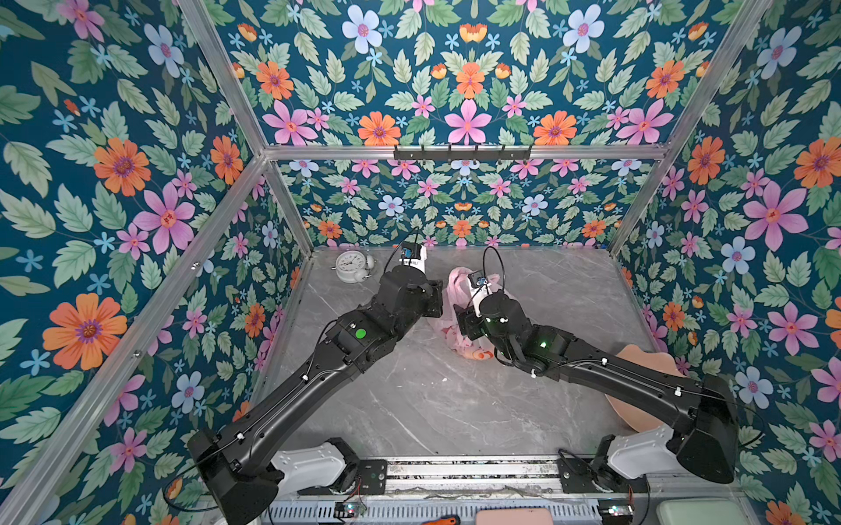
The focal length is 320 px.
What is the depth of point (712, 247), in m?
0.83
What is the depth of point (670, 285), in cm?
97.7
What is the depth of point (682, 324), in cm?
93.0
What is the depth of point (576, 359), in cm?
50.6
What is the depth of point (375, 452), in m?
0.80
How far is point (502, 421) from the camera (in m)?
0.84
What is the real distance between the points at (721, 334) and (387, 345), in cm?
84.3
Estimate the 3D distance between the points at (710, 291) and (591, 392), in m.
0.41
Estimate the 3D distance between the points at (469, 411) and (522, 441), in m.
0.15
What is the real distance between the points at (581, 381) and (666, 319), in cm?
67.7
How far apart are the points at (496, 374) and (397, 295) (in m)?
0.55
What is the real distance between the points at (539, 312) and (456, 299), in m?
0.45
